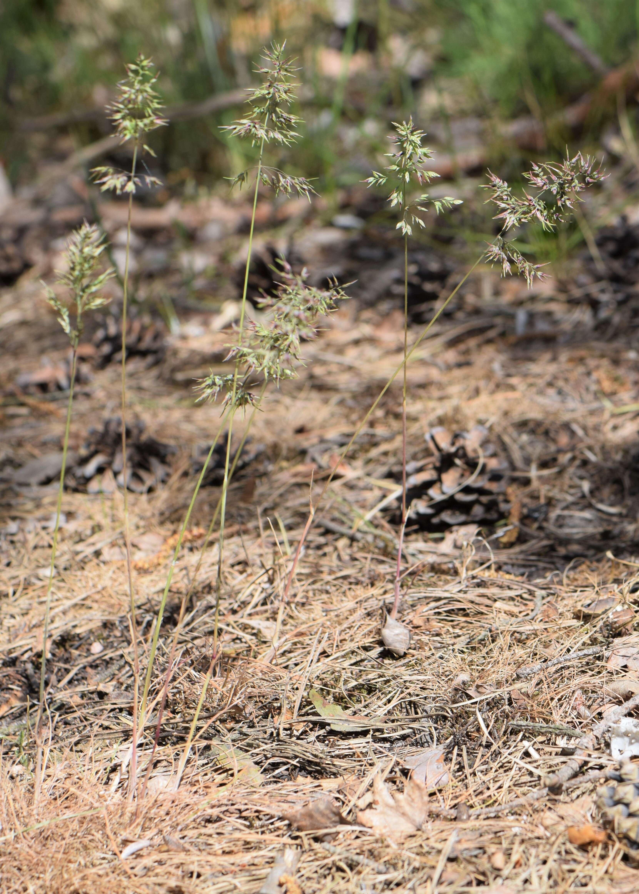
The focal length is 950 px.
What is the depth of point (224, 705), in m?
0.356
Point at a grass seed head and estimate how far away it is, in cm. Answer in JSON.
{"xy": [81, 278], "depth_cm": 32.8}
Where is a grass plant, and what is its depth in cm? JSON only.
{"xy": [131, 130], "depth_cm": 32.9}
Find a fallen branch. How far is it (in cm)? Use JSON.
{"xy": [167, 113], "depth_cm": 89.5}
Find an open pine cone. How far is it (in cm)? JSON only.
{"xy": [458, 482], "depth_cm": 46.1}
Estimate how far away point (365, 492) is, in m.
0.487
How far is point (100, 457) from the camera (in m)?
0.517
